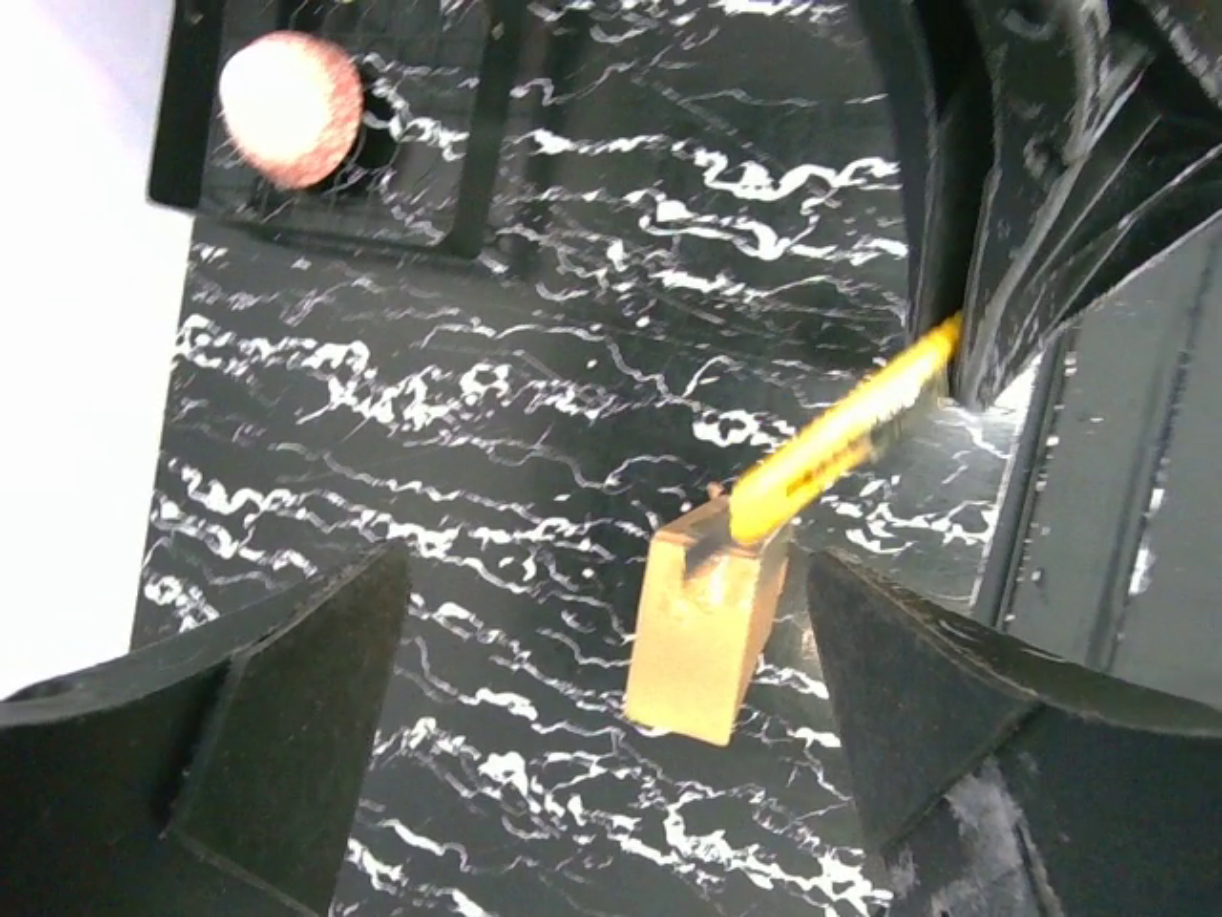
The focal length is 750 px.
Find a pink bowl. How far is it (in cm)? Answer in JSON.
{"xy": [291, 106], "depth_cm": 55.1}
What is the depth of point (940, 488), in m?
0.48
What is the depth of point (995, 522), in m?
0.47
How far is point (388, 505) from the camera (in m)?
0.62
